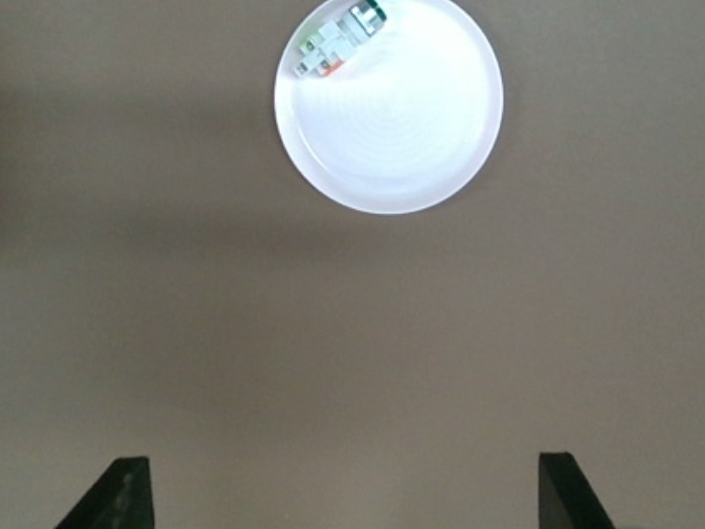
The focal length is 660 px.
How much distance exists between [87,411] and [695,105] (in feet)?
2.026

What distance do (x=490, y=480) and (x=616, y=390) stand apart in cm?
15.0

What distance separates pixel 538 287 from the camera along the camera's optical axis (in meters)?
0.582

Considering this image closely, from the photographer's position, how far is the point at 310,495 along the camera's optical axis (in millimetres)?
665

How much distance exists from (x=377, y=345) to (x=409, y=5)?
0.976 feet

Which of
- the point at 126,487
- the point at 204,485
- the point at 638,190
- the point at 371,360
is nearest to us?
the point at 126,487

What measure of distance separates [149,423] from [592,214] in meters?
0.457

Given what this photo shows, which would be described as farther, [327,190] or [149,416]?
[149,416]

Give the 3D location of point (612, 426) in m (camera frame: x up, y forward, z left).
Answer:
(-0.155, 0.621, -0.249)

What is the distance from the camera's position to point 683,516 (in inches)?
25.50

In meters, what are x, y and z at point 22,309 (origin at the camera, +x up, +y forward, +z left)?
(-0.041, 0.620, 0.302)

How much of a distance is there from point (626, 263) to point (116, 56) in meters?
0.471

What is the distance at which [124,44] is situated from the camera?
53.9cm

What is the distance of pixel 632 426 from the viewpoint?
62.0 cm

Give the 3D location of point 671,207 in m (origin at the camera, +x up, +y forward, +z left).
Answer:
(0.049, 0.551, -0.277)

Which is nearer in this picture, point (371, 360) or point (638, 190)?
point (638, 190)

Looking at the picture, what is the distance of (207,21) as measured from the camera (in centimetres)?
52.9

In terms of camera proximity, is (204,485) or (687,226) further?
(204,485)

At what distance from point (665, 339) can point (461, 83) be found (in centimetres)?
30.1

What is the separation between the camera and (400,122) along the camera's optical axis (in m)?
0.542

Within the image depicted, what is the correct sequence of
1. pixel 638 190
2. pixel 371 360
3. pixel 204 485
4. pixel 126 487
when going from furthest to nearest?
pixel 204 485 → pixel 371 360 → pixel 638 190 → pixel 126 487

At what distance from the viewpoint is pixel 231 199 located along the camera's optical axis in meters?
0.575

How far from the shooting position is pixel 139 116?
1.827 ft
